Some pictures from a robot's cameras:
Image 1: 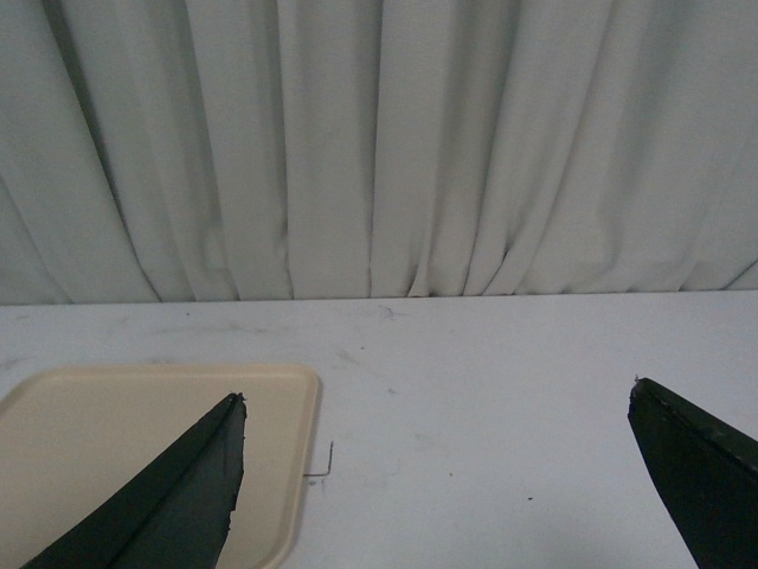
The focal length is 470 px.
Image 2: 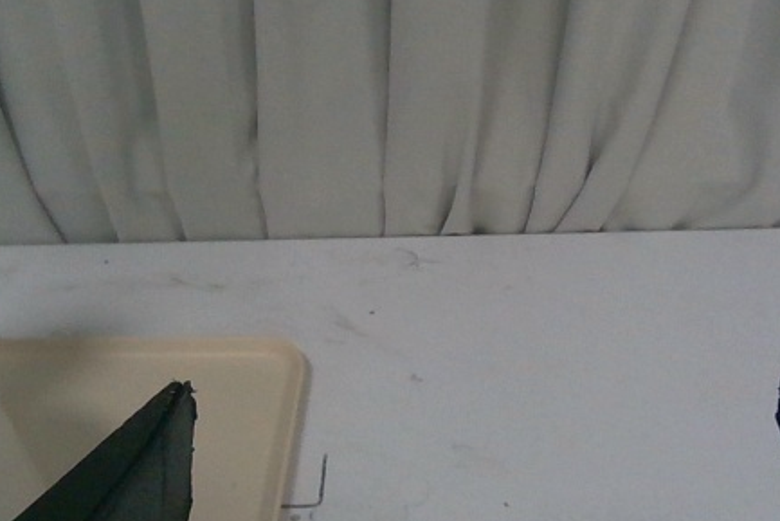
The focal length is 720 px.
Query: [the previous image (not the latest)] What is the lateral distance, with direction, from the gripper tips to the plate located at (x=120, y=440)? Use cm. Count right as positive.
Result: -24.8
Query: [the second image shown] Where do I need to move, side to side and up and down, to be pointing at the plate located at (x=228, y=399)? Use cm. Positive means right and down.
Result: [-12.1, 26.2]
